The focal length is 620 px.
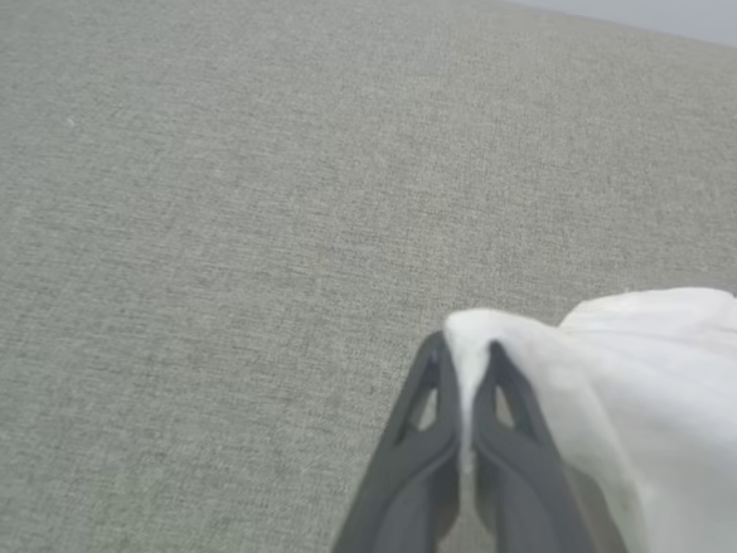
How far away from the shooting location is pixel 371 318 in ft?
0.67

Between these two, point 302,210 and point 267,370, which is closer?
point 267,370

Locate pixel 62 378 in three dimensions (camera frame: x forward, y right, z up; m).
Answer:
(0.193, -0.087, -0.030)

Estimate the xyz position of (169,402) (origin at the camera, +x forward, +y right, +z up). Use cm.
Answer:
(18.7, -5.6, -3.6)

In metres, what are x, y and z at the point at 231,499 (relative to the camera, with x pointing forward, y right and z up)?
(0.169, -0.036, -0.059)

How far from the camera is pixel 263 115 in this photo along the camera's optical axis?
28.2 cm

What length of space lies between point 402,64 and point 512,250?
0.472 ft

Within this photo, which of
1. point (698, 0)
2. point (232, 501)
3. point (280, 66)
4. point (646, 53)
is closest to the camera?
point (232, 501)

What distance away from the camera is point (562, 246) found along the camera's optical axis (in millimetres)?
227

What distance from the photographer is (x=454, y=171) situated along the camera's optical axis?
25.6 centimetres

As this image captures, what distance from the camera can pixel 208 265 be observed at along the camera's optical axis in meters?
0.22

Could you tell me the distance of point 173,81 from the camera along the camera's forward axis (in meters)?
0.30

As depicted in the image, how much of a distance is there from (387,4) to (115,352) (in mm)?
281

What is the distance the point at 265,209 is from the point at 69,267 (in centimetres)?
6.5

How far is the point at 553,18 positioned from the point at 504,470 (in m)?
0.40

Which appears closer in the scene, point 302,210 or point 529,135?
point 302,210

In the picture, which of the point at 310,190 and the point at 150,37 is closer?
the point at 310,190

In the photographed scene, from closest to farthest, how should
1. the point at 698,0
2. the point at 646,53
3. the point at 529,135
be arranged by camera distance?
the point at 529,135, the point at 646,53, the point at 698,0

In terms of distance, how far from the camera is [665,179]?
0.26 m

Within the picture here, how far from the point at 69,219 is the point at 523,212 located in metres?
0.16

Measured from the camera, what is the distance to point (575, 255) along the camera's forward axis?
0.736ft

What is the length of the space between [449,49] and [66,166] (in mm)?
198

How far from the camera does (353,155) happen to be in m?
0.26
